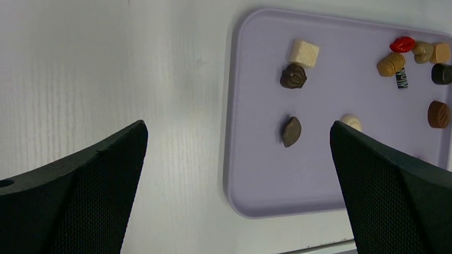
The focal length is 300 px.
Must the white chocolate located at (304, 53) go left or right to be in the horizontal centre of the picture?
left
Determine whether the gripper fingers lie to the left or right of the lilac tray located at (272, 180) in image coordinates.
left
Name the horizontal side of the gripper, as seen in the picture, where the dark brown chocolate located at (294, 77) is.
right
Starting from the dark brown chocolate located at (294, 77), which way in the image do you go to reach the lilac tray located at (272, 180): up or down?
down
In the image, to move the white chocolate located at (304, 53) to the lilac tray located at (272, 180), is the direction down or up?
down
